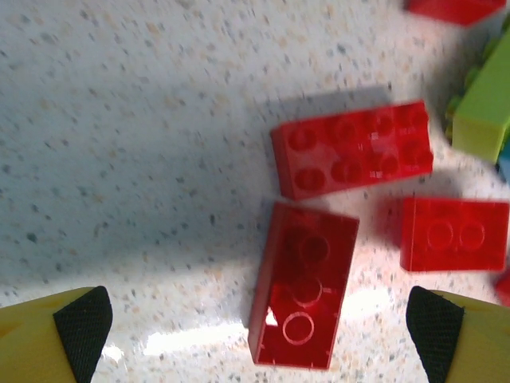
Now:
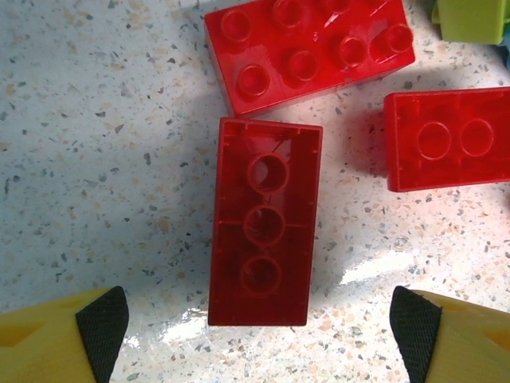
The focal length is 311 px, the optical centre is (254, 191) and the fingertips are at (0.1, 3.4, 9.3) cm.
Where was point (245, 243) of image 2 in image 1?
[289, 301]
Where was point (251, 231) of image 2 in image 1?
[295, 293]
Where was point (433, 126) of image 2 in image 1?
[441, 225]
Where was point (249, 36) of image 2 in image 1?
[314, 144]
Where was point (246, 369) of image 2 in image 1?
out of view
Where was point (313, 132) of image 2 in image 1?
[352, 223]
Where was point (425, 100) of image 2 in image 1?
[438, 205]
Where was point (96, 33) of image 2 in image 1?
[186, 116]
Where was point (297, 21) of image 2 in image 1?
[350, 137]
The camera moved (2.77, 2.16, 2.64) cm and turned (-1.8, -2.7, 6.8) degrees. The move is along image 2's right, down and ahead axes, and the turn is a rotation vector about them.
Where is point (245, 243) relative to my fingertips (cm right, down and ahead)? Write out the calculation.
In image 1: (289, 301)
Lens distortion: small
Without the rotation = (289, 301) rotated by (1.8, 2.7, -6.8) degrees = (316, 285)
Shift in x = 316 - 245 = 71 px
Pixels from centre = 316 - 254 = 62 px
Depth = (focal length * move right - pixels from centre * move ahead) / shift = (311 * 2.77 - 62 * 2.64) / 71 = (861.47 - 163.68) / 71 = 697.79 / 71 = 9.8 cm
Right of the camera = (x - centre x) * depth / focal length = (245 - 254) * 9.8 / 311 = -0.3 cm
Down from the camera = (y - centre y) * depth / focal length = (243 - 191) * 9.8 / 311 = 1.6 cm
Offset = (right, down, depth) - fingertips = (-0.3, 1.6, 9.8) - (0.1, 3.4, 9.3) = (-0.4, -1.8, 0.5) cm
Between the fingers? maybe
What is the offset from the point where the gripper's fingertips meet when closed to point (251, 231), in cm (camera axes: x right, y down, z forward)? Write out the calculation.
In image 1: (295, 293)
Lens distortion: small
Without the rotation = (295, 293) rotated by (1.8, 2.7, -6.8) degrees = (321, 277)
Shift in x = 321 - 251 = 70 px
Pixels from centre = 321 - 254 = 67 px
Depth = (focal length * move right - pixels from centre * move ahead) / shift = (311 * 2.77 - 67 * 2.64) / 70 = (861.47 - 176.88) / 70 = 684.59 / 70 = 9.8 cm
Right of the camera = (x - centre x) * depth / focal length = (251 - 254) * 9.8 / 311 = -0.1 cm
Down from the camera = (y - centre y) * depth / focal length = (231 - 191) * 9.8 / 311 = 1.3 cm
Offset = (right, down, depth) - fingertips = (-0.1, 1.3, 9.8) - (0.1, 3.4, 9.3) = (-0.2, -2.1, 0.5) cm
Between the fingers? maybe
